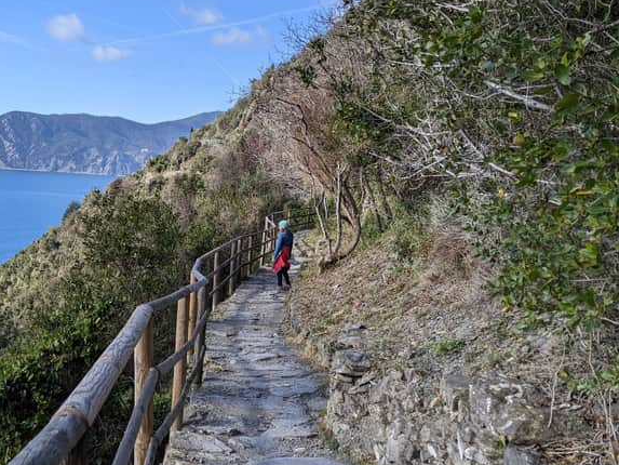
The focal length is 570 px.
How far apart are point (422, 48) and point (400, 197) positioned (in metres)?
7.49

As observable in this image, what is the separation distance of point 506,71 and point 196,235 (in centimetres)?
1565

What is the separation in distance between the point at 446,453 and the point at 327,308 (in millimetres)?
5821

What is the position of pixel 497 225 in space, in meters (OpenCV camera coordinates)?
(1.14, -0.04, 3.55)

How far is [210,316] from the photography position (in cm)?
1027

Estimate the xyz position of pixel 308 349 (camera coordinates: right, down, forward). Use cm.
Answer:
(-2, 163, 797)

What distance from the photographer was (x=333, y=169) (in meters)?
13.9

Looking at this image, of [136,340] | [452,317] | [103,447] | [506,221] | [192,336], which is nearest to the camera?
[136,340]

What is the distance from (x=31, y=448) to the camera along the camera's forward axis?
1278mm

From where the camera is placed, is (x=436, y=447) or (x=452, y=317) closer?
(x=436, y=447)

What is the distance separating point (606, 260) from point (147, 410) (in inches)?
96.1

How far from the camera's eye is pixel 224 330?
9.21 m

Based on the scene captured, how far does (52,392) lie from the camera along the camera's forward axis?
843 centimetres

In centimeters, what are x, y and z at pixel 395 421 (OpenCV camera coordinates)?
(67, 146, 446)

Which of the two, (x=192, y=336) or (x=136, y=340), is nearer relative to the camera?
(x=136, y=340)

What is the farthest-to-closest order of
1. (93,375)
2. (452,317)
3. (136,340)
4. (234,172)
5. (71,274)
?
(234,172), (71,274), (452,317), (136,340), (93,375)

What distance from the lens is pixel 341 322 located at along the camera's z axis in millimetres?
8412

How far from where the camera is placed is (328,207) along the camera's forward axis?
20.0 m

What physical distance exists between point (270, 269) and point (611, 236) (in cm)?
1461

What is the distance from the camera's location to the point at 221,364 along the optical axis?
23.5 feet

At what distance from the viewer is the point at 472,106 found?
13.3 feet

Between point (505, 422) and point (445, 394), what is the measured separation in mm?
808

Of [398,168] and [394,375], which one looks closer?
[394,375]
